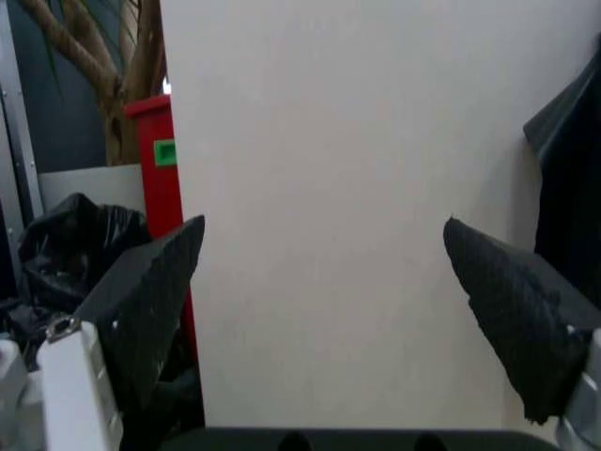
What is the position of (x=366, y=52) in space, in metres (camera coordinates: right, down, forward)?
(0.094, -0.182, 0.420)

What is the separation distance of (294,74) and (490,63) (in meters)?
0.26

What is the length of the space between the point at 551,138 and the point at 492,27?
0.13m

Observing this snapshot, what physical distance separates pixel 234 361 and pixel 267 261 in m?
0.15

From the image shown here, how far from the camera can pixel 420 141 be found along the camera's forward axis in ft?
1.37

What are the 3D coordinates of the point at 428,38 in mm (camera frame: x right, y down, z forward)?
(173, -189, 402)

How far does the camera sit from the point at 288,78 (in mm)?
446

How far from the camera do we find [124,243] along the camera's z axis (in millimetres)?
630

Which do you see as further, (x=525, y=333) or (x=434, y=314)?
(x=434, y=314)

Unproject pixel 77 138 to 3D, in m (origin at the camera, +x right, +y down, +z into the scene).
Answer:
(-0.621, -0.186, 0.840)

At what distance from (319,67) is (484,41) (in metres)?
0.21

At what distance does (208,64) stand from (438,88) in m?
0.34

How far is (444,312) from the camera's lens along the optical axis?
0.44 m

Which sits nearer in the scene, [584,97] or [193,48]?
[584,97]

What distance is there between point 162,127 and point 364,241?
0.44 metres

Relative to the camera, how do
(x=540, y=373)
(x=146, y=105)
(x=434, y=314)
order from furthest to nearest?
1. (x=146, y=105)
2. (x=434, y=314)
3. (x=540, y=373)

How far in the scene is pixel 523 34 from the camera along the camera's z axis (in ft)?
1.25

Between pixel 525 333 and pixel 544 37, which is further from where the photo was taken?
pixel 544 37

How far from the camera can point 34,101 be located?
0.84 meters

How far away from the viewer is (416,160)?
16.56 inches

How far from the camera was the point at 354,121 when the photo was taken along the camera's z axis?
434 mm

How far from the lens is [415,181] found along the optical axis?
1.389 ft

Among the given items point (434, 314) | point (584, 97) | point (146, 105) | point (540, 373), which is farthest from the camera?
point (146, 105)
